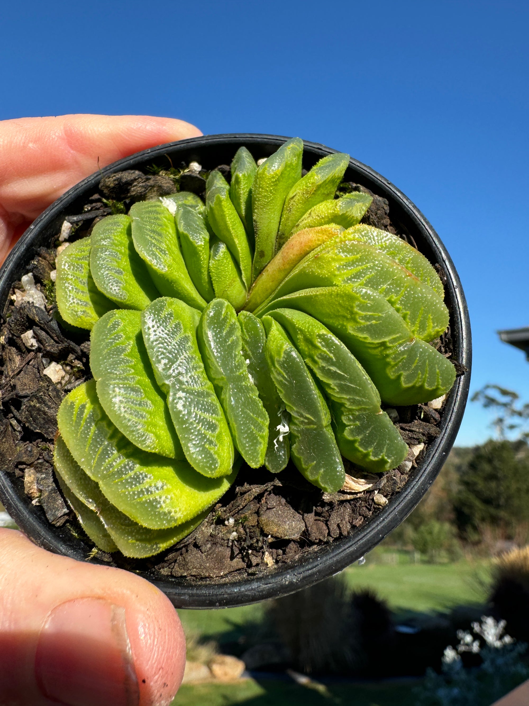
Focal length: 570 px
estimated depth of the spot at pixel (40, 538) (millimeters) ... 95
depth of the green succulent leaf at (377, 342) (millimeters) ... 88
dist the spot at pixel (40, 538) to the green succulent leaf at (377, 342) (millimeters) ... 64
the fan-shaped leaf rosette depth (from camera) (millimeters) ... 91
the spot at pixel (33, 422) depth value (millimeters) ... 98
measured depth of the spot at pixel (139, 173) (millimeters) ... 108
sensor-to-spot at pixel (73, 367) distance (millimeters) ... 101
